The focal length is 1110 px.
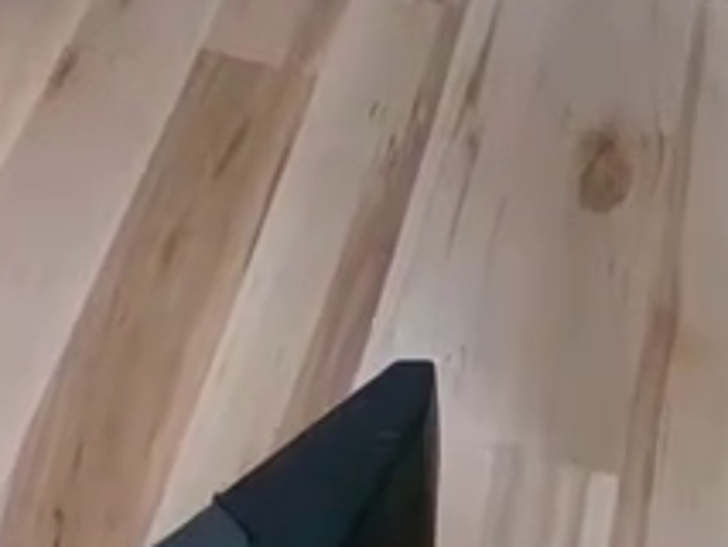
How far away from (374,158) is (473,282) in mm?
58

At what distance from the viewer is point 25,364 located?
351mm

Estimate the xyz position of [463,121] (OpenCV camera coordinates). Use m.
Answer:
(0.037, -0.055, 0.400)

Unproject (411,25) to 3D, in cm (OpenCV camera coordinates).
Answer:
(1.9, -9.4, 41.8)

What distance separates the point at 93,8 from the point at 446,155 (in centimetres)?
13.9

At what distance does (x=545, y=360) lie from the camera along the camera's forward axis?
0.359 meters

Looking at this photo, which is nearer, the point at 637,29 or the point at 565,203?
the point at 565,203

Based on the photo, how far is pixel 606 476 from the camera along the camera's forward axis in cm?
34.2

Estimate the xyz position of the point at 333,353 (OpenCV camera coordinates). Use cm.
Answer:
(-0.8, 2.5, 35.7)

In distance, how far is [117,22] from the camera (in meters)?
0.411

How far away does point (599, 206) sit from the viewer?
38.7 cm

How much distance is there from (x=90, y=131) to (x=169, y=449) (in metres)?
0.117

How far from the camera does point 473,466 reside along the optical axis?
1.124 feet

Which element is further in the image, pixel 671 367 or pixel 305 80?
pixel 305 80

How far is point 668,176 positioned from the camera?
15.53 inches

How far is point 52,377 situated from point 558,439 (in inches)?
6.12

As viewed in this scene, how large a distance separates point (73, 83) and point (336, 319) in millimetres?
127

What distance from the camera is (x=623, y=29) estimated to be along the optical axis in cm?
42.4

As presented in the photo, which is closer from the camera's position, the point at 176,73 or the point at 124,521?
the point at 124,521

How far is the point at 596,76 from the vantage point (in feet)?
1.353

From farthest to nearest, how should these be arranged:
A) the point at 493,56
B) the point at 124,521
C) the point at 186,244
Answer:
the point at 493,56 → the point at 186,244 → the point at 124,521

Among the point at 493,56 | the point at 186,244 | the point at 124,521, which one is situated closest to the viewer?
the point at 124,521

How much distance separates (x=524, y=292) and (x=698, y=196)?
7.8 centimetres
